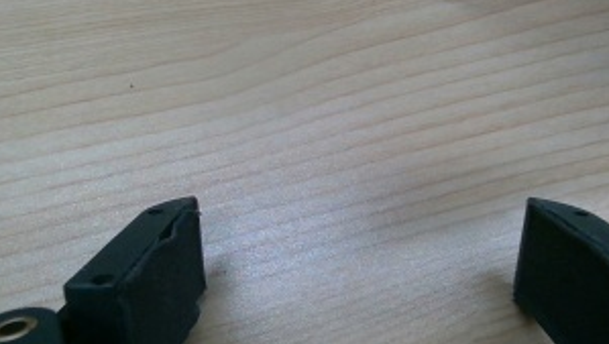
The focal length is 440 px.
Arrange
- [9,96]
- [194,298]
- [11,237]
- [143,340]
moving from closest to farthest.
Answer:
[143,340]
[194,298]
[11,237]
[9,96]

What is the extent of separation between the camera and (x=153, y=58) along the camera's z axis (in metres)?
0.14

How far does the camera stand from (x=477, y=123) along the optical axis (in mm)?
128

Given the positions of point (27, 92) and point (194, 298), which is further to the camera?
point (27, 92)

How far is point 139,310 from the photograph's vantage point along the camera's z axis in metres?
0.07

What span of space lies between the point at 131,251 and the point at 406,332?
2.42 inches

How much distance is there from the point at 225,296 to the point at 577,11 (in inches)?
5.89

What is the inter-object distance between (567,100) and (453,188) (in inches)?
1.95

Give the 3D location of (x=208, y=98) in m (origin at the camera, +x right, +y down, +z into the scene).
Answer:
(-0.029, -0.022, 0.135)

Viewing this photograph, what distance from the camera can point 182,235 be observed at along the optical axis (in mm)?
81

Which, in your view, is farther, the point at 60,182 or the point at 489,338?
the point at 60,182

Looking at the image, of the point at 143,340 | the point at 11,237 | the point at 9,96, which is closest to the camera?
the point at 143,340

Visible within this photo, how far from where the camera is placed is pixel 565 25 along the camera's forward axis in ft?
0.49

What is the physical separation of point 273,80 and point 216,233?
53 millimetres

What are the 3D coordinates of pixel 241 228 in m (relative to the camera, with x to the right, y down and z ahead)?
(-0.016, 0.015, 0.111)

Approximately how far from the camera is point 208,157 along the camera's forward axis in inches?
4.86

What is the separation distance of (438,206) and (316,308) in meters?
0.04

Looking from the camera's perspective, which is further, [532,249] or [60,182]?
[60,182]

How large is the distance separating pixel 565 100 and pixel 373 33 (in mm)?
63

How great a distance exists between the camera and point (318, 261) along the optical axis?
106 millimetres

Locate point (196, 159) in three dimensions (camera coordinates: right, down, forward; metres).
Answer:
(-0.030, -0.003, 0.123)

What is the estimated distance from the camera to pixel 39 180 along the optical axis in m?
0.12

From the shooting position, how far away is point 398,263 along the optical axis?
105 mm
